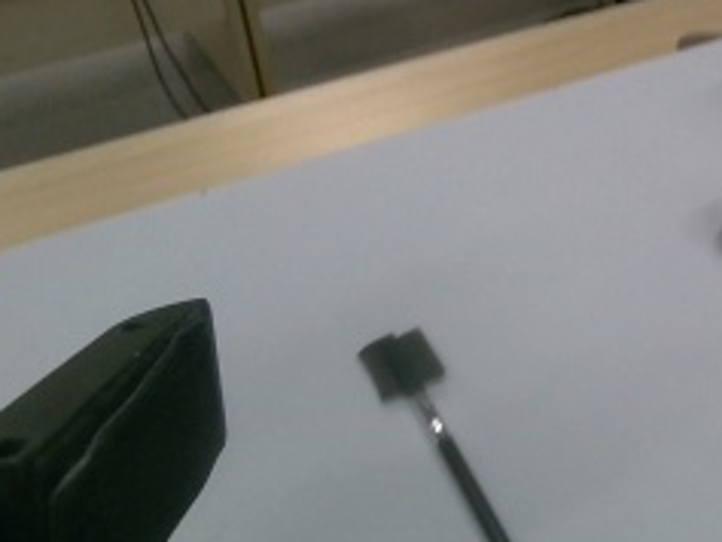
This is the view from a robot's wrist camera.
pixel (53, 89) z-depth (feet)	4.5
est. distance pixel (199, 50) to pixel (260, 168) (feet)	3.8
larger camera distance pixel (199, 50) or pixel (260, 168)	pixel (199, 50)
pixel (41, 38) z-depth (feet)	4.2
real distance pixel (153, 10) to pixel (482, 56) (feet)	3.5
